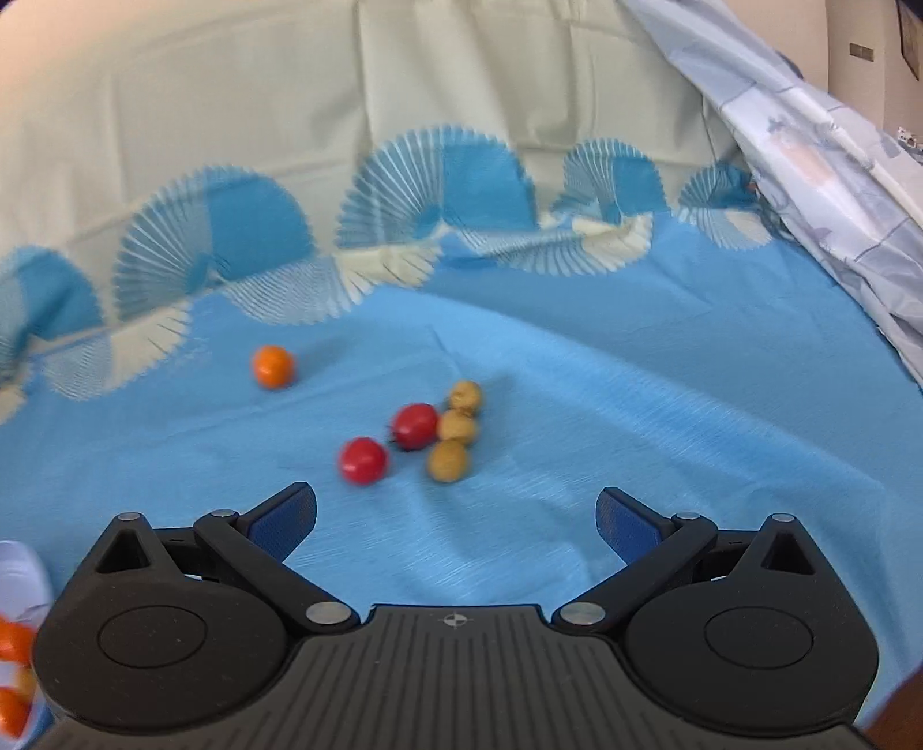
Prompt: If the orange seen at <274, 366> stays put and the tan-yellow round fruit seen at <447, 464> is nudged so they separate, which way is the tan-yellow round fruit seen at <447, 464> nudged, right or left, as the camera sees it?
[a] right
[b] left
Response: [a]

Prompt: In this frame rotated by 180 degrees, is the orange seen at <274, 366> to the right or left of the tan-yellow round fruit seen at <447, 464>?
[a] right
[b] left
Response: [a]

